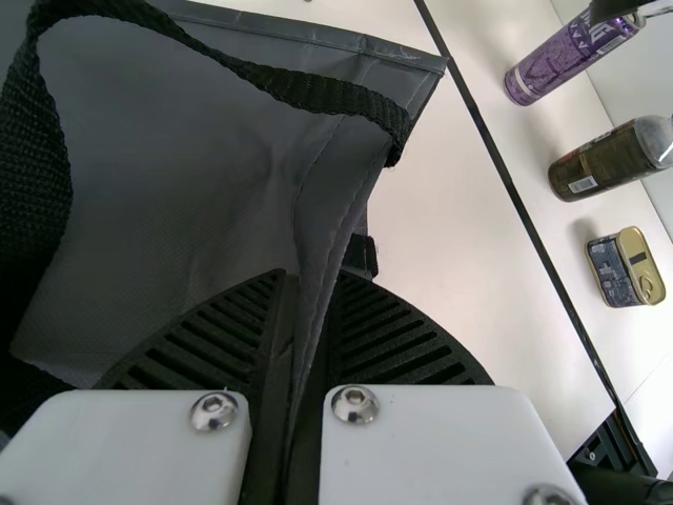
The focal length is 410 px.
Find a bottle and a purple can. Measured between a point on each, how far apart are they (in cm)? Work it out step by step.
Bottle: at (636, 149), depth ~ 43.6 cm
Purple can: at (578, 44), depth ~ 46.5 cm
Gap in the image plane ~ 13.5 cm
Depth gap = 46.5 - 43.6 = 2.9 cm
Straight-line distance = sqrt(gap in the image plane**2 + depth gap**2) = sqrt(13.5**2 + 2.9**2) = 13.8 cm
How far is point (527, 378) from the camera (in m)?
0.445
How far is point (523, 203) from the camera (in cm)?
51.3
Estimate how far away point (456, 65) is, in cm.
52.1
